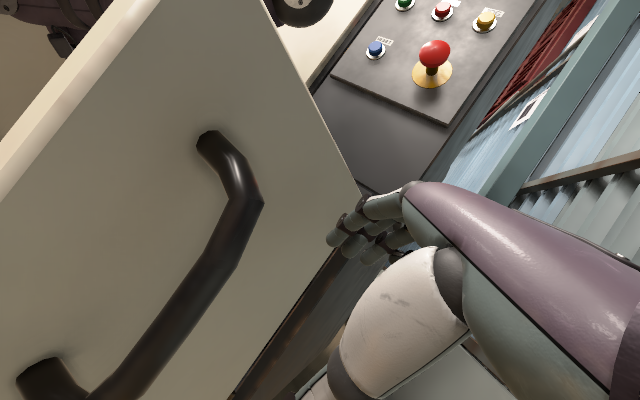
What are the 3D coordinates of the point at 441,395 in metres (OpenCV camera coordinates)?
(0.301, 0.485, 0.648)

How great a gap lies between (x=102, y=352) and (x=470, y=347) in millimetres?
779

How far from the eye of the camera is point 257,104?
125 millimetres

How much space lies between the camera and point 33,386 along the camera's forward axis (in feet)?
0.33

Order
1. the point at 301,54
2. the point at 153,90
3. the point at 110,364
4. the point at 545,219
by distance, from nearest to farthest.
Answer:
the point at 153,90 < the point at 110,364 < the point at 301,54 < the point at 545,219

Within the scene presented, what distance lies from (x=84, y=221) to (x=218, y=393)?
0.33 meters

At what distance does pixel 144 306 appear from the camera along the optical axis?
5.46 inches

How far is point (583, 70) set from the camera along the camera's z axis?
0.97 metres

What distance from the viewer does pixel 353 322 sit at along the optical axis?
9.1cm

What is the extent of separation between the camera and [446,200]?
0.310 feet

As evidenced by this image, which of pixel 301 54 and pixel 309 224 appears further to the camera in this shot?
pixel 301 54

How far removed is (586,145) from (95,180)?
1218mm

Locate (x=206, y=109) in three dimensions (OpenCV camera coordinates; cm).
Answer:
(-4.6, -3.7, 10.6)

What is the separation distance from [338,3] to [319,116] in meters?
0.47

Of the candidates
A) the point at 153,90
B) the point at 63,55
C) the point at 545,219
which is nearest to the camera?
the point at 153,90

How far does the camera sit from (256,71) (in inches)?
4.51

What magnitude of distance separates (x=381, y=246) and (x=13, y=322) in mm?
198

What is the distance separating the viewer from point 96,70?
7.4 centimetres

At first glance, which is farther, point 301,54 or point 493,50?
point 301,54

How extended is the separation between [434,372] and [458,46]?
2.612 ft

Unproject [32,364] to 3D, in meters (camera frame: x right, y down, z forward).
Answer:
(-0.117, 0.067, 0.106)

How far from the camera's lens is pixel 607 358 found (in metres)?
0.04

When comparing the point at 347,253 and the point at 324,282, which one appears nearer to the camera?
the point at 347,253
